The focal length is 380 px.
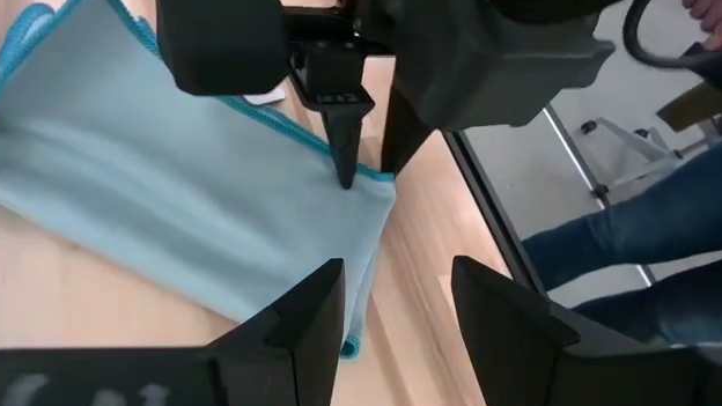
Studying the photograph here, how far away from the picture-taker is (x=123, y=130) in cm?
19.5

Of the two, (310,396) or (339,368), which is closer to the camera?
(310,396)

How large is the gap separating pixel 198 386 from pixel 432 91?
0.394 feet

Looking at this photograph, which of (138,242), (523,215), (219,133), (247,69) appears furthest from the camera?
(523,215)

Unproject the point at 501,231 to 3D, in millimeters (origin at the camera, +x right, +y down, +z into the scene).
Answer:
(96, 20, 256)

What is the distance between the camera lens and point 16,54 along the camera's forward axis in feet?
0.577

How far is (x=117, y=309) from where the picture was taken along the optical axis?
0.159 meters

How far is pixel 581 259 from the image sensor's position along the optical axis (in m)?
0.931

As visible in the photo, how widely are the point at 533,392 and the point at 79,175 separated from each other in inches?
8.16

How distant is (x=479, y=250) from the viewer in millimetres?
243

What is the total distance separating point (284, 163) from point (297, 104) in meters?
0.048

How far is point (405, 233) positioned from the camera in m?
0.229

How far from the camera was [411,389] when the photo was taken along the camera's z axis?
188mm

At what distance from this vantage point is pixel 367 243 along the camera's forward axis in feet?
0.703

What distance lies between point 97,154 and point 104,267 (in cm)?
5.9

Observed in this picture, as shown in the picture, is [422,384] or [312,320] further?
[422,384]

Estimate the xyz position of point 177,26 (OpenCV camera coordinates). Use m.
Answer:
(-0.059, -0.057, 0.120)

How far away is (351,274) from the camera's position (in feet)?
0.664

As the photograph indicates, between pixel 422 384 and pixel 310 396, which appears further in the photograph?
pixel 422 384

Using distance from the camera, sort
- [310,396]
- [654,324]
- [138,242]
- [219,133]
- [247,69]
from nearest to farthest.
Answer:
[310,396]
[247,69]
[138,242]
[219,133]
[654,324]

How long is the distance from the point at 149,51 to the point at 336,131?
4.87 inches

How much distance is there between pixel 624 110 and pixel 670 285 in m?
1.645

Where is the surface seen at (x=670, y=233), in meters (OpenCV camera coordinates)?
(0.601, 0.059, 0.717)
